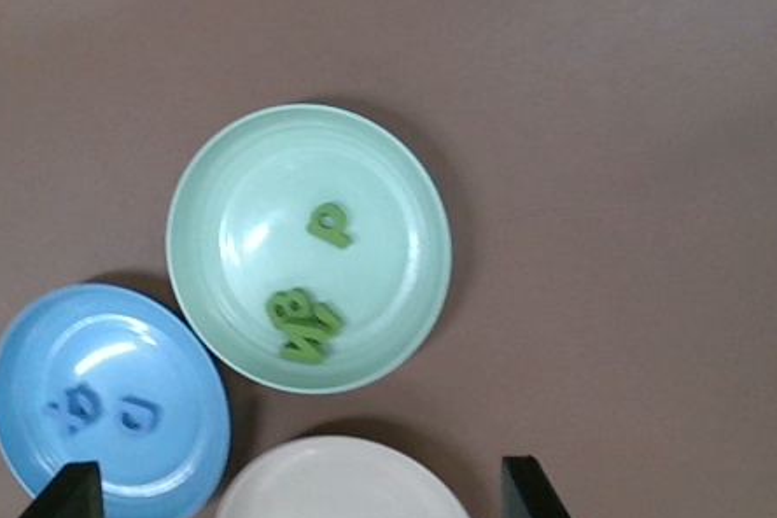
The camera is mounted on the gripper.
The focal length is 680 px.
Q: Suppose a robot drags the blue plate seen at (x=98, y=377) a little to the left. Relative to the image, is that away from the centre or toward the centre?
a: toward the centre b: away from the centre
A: b
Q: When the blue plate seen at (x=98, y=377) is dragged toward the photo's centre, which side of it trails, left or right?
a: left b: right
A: a
